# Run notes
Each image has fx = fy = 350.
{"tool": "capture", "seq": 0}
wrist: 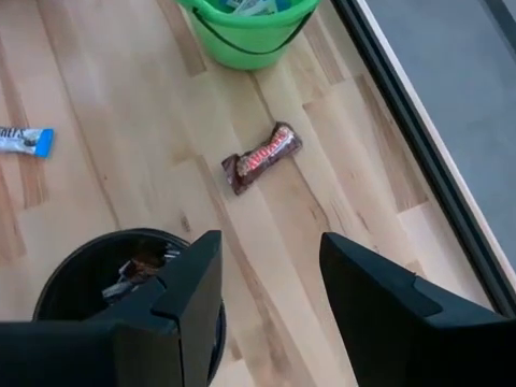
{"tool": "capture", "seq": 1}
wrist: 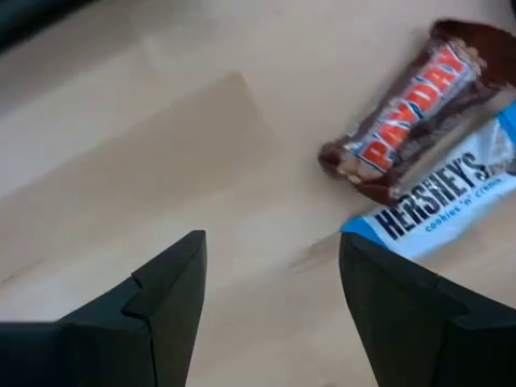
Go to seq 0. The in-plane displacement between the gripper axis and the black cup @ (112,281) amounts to 5.8 inches to the left and 5.9 inches down.
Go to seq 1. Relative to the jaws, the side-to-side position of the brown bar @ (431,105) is 2.5 inches to the right.
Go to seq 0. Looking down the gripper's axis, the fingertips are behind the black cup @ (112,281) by 7.8 inches.
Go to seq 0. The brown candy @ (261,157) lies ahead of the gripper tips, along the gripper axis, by 10.9 inches.
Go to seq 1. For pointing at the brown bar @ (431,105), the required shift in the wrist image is up.
